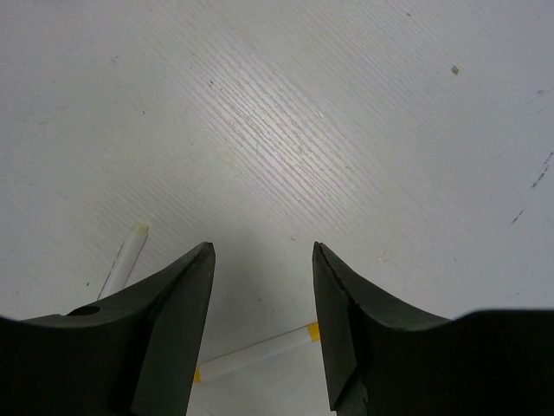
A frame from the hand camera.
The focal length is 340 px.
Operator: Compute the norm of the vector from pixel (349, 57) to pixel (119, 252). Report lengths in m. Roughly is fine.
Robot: 0.22
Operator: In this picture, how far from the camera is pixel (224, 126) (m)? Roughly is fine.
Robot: 0.25
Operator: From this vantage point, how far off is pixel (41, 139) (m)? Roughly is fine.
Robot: 0.24
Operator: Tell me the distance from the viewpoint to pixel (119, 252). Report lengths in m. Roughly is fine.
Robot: 0.25
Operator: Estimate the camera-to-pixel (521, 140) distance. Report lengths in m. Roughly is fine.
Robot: 0.27
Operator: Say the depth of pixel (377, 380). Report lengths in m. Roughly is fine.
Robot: 0.06
